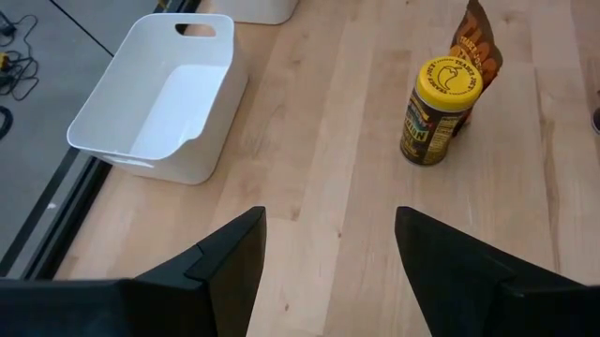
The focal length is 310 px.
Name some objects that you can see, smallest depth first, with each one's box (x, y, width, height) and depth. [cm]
- yellow-lidded seasoning container: [400, 56, 83, 109], 23.3 cm
- brown snack bag: [449, 0, 53, 136], 25.8 cm
- white plastic bin: [68, 14, 180, 170], 41.5 cm
- black cable: [0, 14, 39, 87], 189.0 cm

